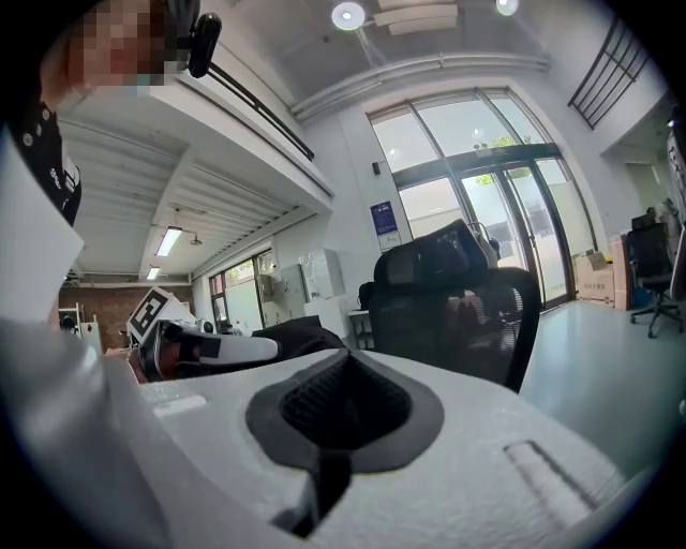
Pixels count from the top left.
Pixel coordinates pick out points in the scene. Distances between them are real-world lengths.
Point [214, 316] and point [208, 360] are 5.87 m apart.
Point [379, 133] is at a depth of 2.54 m.
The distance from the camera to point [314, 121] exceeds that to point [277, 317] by 0.48 m.
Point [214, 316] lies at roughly 4.16 m from the camera.
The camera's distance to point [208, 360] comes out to 0.11 m.
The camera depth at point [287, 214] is 2.77 m.
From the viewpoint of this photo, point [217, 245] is 3.18 m away.
